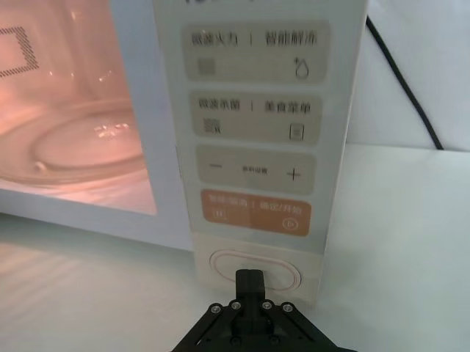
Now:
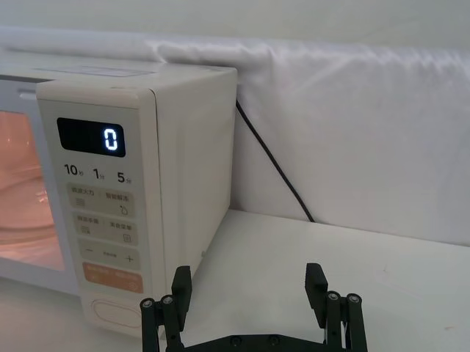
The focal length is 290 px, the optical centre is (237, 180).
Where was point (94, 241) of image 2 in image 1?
[227, 147]
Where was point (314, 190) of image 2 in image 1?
[454, 103]
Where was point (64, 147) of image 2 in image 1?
out of view
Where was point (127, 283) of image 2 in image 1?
[279, 220]
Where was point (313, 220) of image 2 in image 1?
[442, 147]
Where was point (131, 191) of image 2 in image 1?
[328, 16]
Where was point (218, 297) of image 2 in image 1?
[362, 245]
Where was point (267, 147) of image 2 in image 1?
[389, 46]
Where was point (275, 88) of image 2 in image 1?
out of view
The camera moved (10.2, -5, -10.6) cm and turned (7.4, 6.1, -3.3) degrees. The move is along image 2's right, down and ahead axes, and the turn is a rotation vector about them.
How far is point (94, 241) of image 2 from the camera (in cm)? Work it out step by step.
Match in image 1: (227, 147)
Lens distortion: small
Without the rotation = (227, 147) rotated by (-7.4, -6.1, 3.3) degrees = (197, 183)
Shift in x = 197 - 94 = 103 px
Pixels from centre = 197 - 237 = -40 px
Depth = (focal length * move right - pixels from centre * move ahead) / shift = (290 * 10.2 - (-40) * (-10.6)) / 103 = (2958 - 424) / 103 = 2534 / 103 = 24.6 cm
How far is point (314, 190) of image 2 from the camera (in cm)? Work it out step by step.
Match in image 1: (454, 103)
Lens distortion: small
Without the rotation = (454, 103) rotated by (-7.4, -6.1, 3.3) degrees = (408, 156)
Shift in x = 408 - 314 = 94 px
Pixels from centre = 408 - 237 = 171 px
Depth = (focal length * move right - pixels from centre * move ahead) / shift = (290 * 10.2 - 171 * (-10.6)) / 94 = (2958 - (-1812.6)) / 94 = 4770.6 / 94 = 50.8 cm
